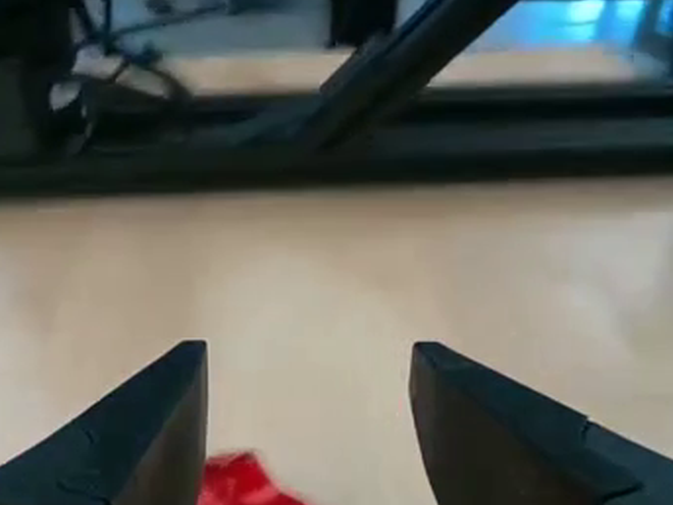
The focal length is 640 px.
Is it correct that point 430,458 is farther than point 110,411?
Yes

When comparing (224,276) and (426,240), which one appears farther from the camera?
(426,240)

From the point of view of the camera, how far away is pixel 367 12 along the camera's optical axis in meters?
0.690

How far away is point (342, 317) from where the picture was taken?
0.749 ft

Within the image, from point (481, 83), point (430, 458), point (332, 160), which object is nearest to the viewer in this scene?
point (430, 458)

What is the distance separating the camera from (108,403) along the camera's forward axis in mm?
76

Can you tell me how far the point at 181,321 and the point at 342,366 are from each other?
0.060 m

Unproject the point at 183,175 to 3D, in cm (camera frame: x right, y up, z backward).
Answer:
(-7.0, 3.5, -28.2)

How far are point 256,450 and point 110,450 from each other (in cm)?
12.3

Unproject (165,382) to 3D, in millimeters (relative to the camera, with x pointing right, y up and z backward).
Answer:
(-23, -17, -84)

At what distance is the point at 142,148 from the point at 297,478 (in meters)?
0.173

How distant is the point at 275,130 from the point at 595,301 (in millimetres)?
150

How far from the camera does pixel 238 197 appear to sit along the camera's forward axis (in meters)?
0.287

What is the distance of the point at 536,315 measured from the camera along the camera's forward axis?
0.765 feet

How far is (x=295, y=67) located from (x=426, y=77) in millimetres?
140

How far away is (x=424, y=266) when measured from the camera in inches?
9.96

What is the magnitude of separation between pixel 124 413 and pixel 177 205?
21.5cm

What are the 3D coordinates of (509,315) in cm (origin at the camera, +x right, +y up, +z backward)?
(6.0, -2.2, -23.2)

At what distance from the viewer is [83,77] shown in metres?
0.296

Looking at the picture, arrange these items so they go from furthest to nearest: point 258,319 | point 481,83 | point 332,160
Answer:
point 481,83 > point 332,160 > point 258,319

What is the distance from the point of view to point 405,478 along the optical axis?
0.584 ft

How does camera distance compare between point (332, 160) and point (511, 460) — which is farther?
point (332, 160)

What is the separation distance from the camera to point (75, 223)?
0.267 metres
